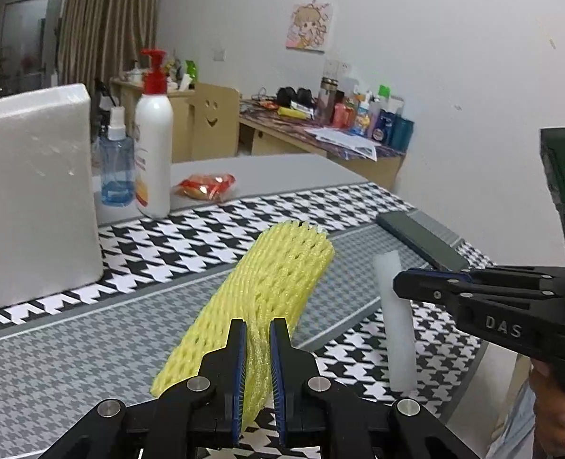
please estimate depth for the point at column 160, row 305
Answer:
It's about 22.0 cm away.
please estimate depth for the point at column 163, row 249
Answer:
It's about 28.4 cm away.
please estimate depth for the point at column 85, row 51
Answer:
It's about 230.6 cm away.
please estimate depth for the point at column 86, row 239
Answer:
It's about 19.5 cm away.
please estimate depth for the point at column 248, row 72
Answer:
It's about 178.2 cm away.
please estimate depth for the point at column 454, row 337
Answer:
It's about 25.8 cm away.
